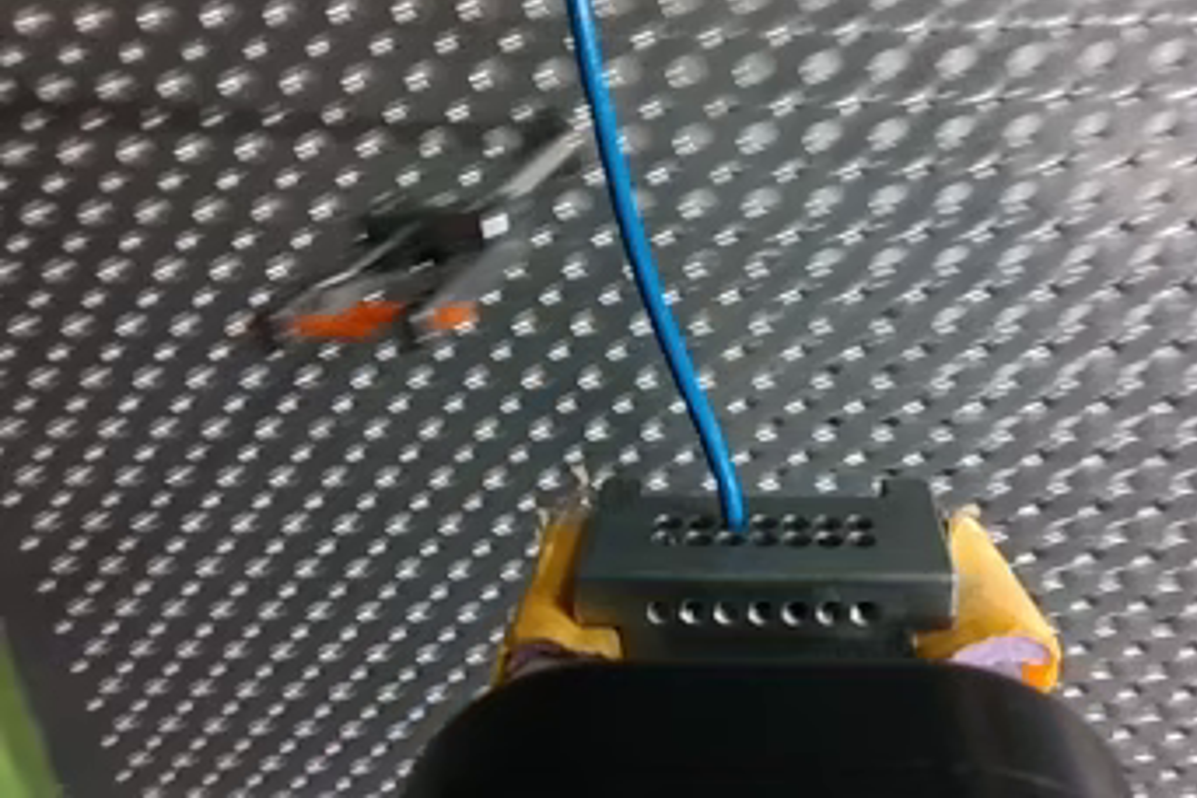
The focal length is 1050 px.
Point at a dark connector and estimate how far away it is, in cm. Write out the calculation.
Position in the image: (761, 551)
Edges: (576, 567), (950, 572)
Span in the image = √((950 - 576)² + (572 - 567)²) = 374 px
True span ≈ 4.1 cm
Depth = focal length · true span / span in the image = 1050 · 4.1 / 374 = 11.5 cm
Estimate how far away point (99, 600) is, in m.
0.42
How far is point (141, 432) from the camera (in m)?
0.38
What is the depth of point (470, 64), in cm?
31.9
